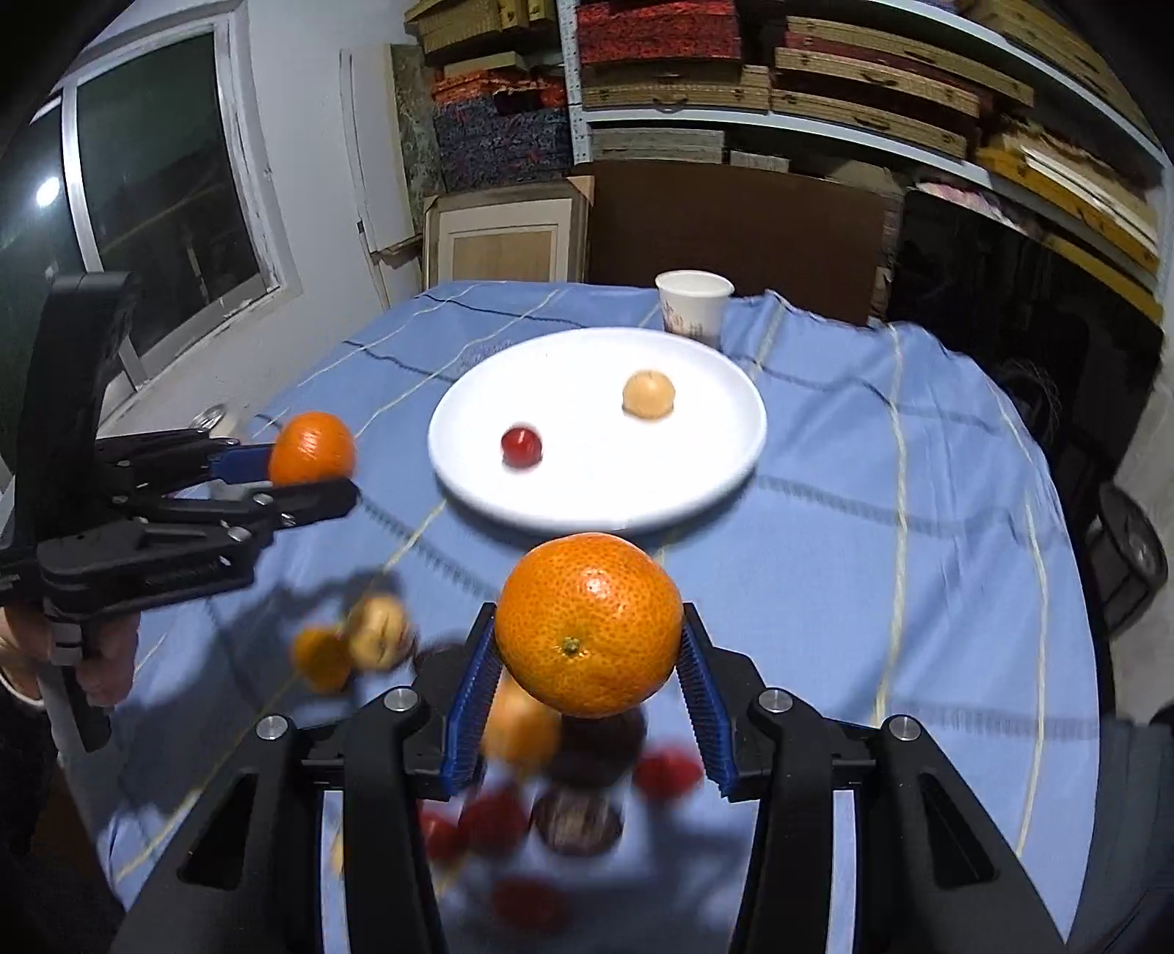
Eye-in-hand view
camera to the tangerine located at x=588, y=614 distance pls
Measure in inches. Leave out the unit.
3.8
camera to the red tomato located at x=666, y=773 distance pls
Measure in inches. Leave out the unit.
6.8
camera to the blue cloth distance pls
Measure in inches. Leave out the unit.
10.0
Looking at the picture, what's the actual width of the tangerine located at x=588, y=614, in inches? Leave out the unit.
1.8
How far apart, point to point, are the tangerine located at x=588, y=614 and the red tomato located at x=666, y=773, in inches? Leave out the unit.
5.0
